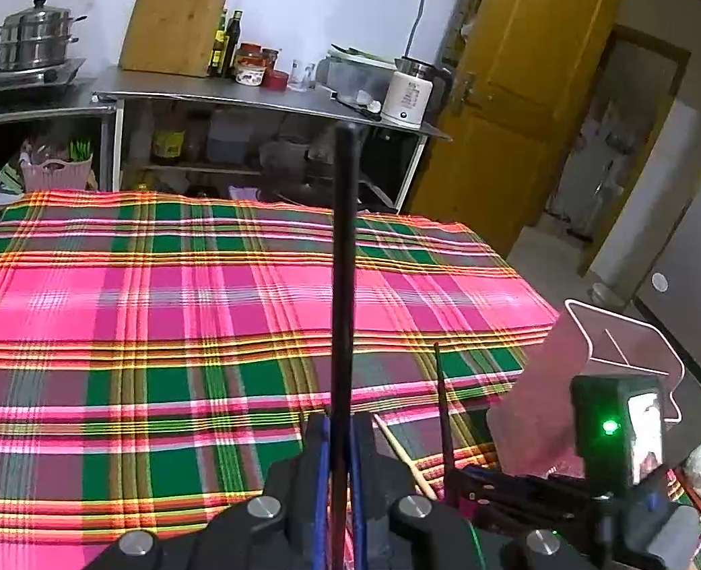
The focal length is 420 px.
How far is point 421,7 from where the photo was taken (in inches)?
58.61

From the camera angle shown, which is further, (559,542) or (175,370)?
(175,370)

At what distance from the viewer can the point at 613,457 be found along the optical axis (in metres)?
0.15

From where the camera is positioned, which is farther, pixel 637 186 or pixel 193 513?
pixel 637 186

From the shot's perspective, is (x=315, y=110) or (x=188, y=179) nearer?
(x=315, y=110)

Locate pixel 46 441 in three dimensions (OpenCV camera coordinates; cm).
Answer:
(-21.1, 10.4, 21.5)

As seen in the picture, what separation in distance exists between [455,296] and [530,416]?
0.24 metres

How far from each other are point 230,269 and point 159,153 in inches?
45.08

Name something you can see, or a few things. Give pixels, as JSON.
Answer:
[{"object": "black chopstick", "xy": [343, 286]}]

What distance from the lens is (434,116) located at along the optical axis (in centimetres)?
141.3

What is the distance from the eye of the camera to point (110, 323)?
1.047 feet

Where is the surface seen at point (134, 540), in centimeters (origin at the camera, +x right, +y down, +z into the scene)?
(-4.0, 4.7, 5.9)

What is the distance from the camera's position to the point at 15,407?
222 mm

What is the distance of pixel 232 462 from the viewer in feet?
0.85

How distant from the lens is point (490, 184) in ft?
5.91

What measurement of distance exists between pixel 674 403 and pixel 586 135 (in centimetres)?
368.0

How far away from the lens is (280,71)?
144.6cm

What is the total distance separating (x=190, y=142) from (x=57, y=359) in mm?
1296
